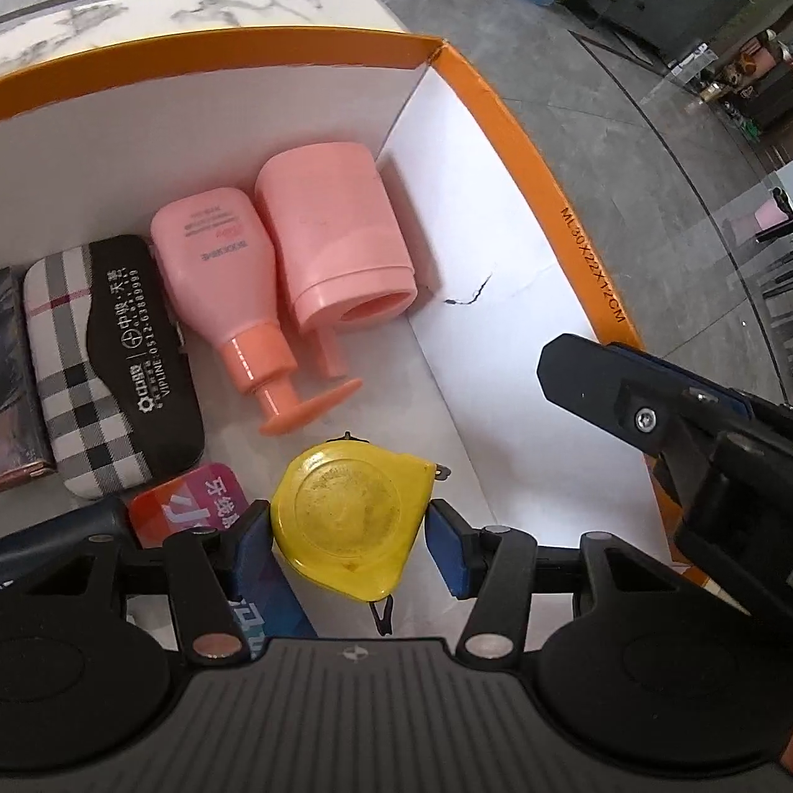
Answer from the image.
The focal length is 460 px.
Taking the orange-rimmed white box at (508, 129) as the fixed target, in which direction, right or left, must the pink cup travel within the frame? right
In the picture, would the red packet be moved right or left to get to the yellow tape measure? right
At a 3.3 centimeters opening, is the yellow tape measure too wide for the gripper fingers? yes
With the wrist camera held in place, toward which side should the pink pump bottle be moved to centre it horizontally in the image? right
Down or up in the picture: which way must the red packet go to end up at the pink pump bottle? up
